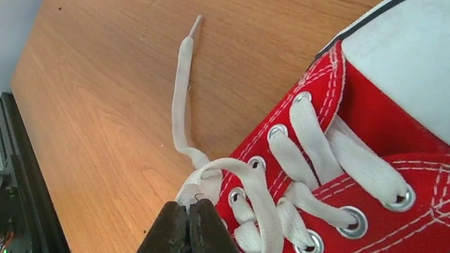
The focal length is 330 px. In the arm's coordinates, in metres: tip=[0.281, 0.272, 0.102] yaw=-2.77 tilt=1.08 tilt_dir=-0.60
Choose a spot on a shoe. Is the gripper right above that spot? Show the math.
Shoe: pixel (332, 199)
Spot straight below the gripper: (260, 219)
Gap right in the image ≈ 0.023 m
Gap up in the image ≈ 0.007 m
Image right, in the arm's axes = (cos(yaw), sin(yaw)) = (cos(-2.77), sin(-2.77)) = (-0.932, -0.363)
Image up, in the arm's axes = (-sin(yaw), cos(yaw)) = (0.363, -0.932)
Move = gap right · image right + gap up · image up = 0.023 · (-0.932, -0.363) + 0.007 · (0.363, -0.932) = (-0.019, -0.015) m
Target = tip + move = (0.281, 0.272) + (-0.019, -0.015) = (0.262, 0.257) m
Distance to move = √((-0.019)² + (-0.015)²) = 0.024 m
Lined up (within 0.02 m)? 0.024 ≥ 0.02, so no
